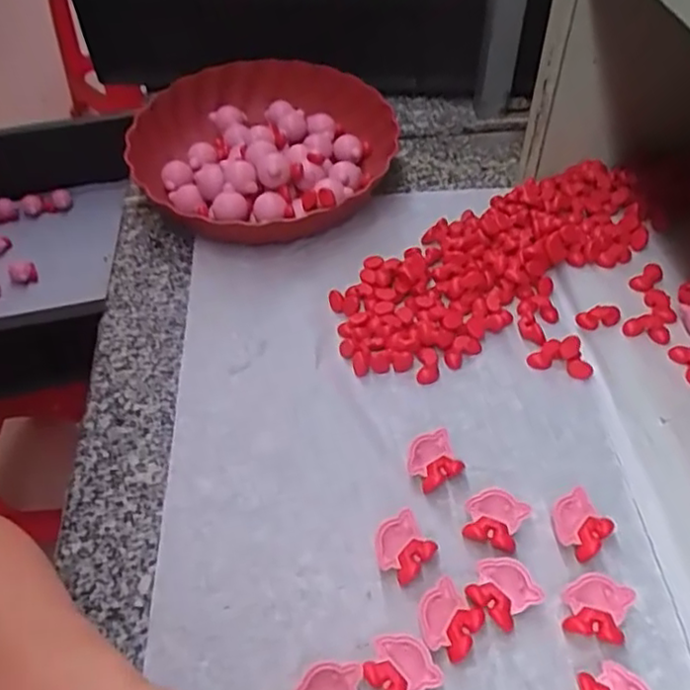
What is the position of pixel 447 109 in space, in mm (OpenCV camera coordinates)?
(110, -254, 692)

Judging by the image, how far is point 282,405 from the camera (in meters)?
0.458

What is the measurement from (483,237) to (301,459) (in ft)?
0.809

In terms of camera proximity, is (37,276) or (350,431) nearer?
(350,431)

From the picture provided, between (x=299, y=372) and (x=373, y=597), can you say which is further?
(x=299, y=372)

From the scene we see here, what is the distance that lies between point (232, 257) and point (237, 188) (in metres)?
0.060

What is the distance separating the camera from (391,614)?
36.1 cm

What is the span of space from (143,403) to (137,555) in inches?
4.48

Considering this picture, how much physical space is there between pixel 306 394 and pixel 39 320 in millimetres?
388

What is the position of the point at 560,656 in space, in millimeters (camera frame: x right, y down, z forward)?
(117, 170, 350)

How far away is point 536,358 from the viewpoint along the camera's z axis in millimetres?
476

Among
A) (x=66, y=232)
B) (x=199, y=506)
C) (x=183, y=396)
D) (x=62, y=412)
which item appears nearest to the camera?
(x=199, y=506)

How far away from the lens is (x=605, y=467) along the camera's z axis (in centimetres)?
42.4

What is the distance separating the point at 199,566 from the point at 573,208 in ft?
1.350

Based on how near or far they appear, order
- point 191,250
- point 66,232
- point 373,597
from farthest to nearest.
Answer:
point 66,232 → point 191,250 → point 373,597

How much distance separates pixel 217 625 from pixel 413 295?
0.276m

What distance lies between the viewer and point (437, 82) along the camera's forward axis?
0.725 meters

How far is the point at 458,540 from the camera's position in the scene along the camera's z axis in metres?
0.391

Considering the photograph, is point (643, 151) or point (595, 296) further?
point (643, 151)

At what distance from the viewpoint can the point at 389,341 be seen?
0.479 meters

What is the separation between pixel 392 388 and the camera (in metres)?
0.469

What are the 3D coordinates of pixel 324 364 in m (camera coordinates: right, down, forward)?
(-0.015, 0.014, 0.479)

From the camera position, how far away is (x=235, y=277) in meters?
0.545
